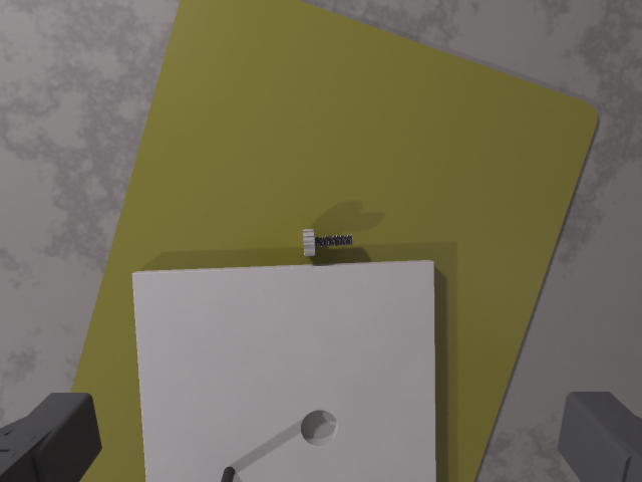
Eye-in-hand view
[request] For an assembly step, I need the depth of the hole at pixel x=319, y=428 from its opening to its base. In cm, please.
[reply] 0.9 cm
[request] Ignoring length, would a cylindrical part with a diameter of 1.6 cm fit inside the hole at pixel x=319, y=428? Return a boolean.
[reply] true
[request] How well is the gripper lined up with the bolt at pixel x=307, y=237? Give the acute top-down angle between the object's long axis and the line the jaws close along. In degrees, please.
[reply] 2°
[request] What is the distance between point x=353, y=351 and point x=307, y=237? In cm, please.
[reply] 8.9 cm
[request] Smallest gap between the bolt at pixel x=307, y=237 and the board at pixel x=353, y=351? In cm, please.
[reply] 0.7 cm
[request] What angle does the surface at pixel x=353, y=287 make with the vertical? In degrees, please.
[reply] 90°
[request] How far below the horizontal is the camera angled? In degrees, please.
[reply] 85°
